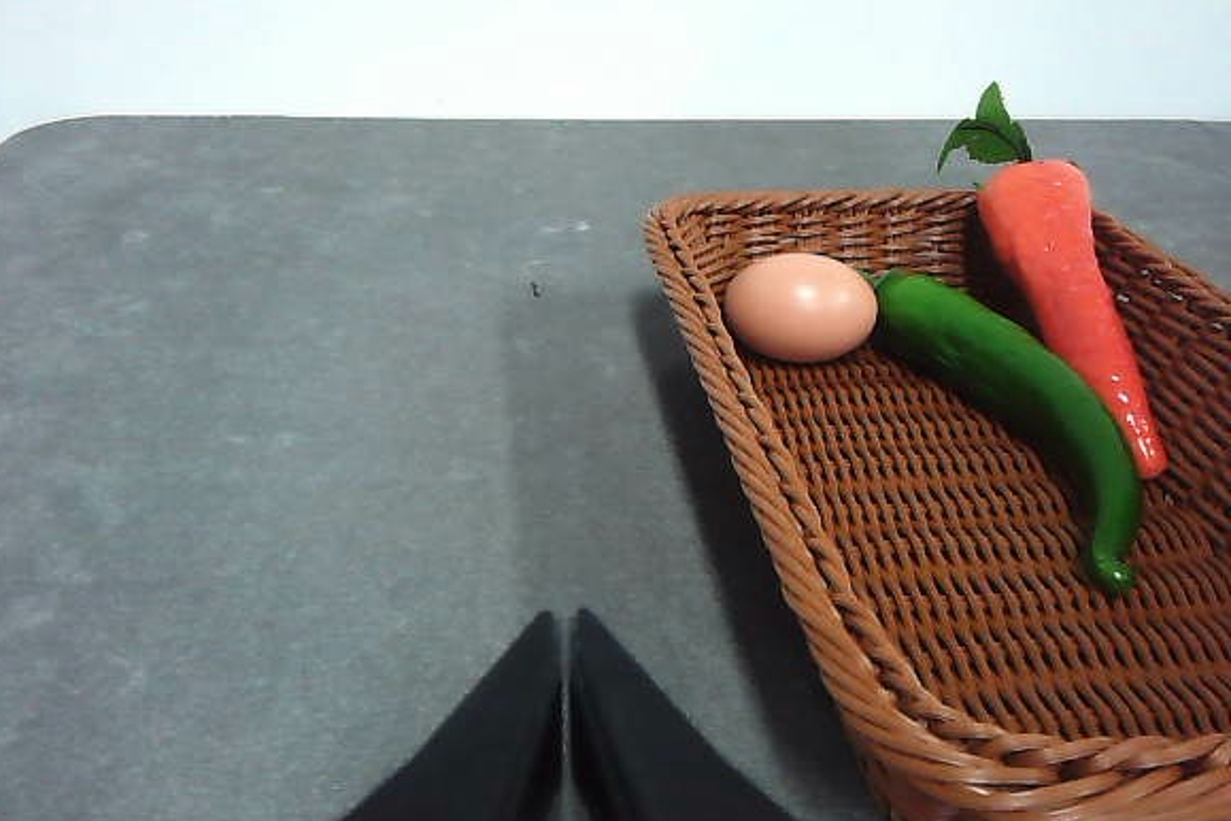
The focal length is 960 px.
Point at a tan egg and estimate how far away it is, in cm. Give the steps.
Pixel: (800, 307)
Edge pixels: (799, 254), (799, 362)
Size in the image = 362 - 254 = 108 px
True size ≈ 4.4 cm
Distance from the camera = focal length × true size / size in the image = 960 × 4.4 / 108 = 39.1 cm
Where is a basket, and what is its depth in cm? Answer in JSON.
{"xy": [934, 596], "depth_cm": 28.5}
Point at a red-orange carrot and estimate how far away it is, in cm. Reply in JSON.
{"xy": [1072, 288], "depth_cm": 36.5}
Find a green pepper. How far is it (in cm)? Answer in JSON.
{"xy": [1019, 394], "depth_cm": 34.8}
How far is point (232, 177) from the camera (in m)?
0.602
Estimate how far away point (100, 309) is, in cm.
45.0
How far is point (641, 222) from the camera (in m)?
0.558
